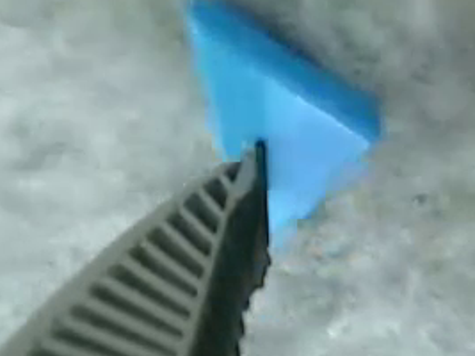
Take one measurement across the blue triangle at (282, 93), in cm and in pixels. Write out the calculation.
Actual size ≈ 1.9 cm
Endpoints: (213, 133), (326, 69)
Apparent size = √((326 - 213)² + (133 - 69)²) = 130 px
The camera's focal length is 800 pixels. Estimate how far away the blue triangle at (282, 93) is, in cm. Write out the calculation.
Depth = focal length · actual size / apparent size = 800 · 1.9 / 130 = 11.7 cm
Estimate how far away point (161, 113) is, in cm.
11.9
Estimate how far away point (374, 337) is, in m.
0.144
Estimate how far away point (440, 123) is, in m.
0.123
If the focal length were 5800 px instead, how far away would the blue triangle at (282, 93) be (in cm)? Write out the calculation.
Depth = focal length · actual size / apparent size = 5800 · 1.9 / 130 = 84.8 cm
